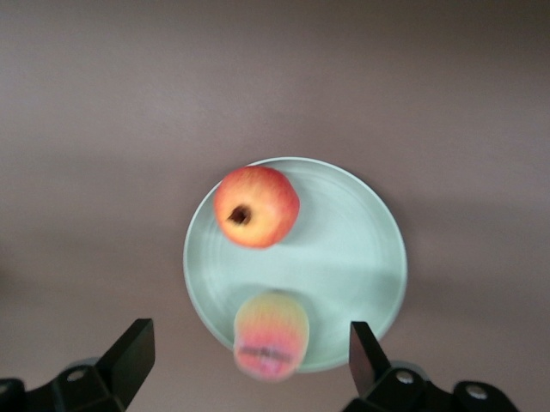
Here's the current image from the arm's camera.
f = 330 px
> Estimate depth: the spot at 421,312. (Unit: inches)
13.7 inches.
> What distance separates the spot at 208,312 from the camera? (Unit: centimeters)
Around 36.4 centimeters.
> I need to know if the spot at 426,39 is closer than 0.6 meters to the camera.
Yes
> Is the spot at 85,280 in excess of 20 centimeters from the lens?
Yes
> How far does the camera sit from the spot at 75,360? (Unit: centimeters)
Maybe 43.6 centimeters.
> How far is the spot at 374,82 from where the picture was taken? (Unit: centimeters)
I'd estimate 32.0 centimeters.
